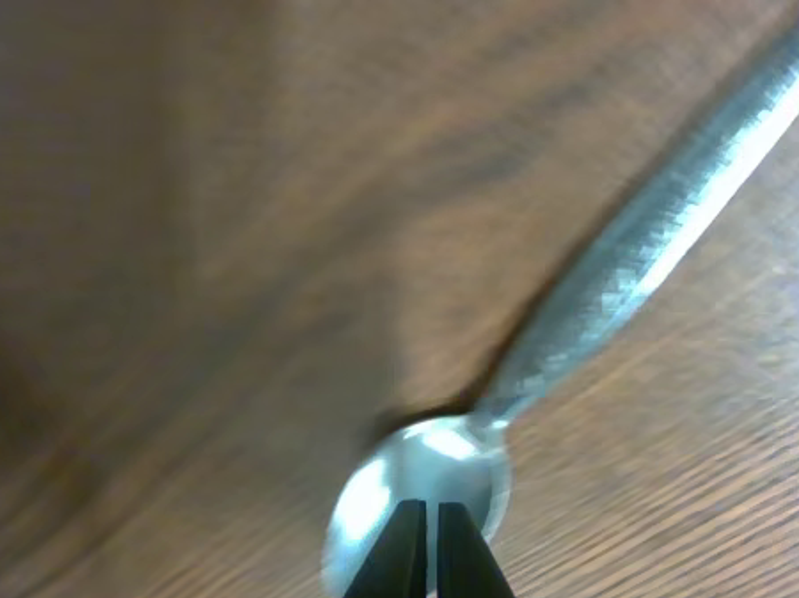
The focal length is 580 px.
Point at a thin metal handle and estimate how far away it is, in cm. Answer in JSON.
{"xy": [627, 263], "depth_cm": 9.7}
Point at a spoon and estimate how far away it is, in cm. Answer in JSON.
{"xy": [441, 462], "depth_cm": 11.5}
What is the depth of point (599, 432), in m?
0.107
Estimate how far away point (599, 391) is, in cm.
10.5
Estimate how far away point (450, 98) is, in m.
0.096
